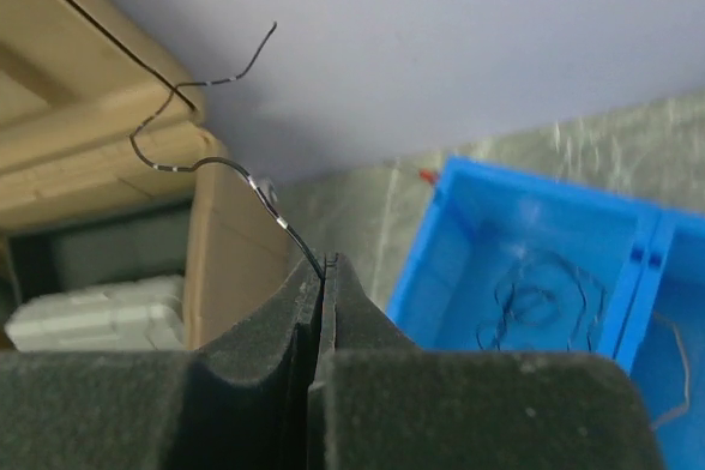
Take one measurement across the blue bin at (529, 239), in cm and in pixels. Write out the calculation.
True size ≈ 14.9 cm
Opposite edges: (413, 245), (631, 298)
Size in the image = √((631 − 413)² + (298 − 245)²) = 224 px
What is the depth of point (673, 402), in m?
0.383
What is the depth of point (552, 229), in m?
0.424
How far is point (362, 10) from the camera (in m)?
0.382
